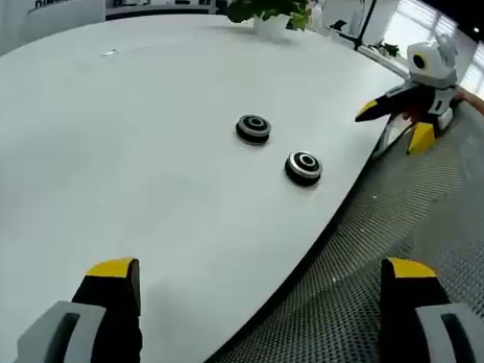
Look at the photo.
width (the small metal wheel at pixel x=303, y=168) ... 4 centimetres.
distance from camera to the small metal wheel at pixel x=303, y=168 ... 24 centimetres.
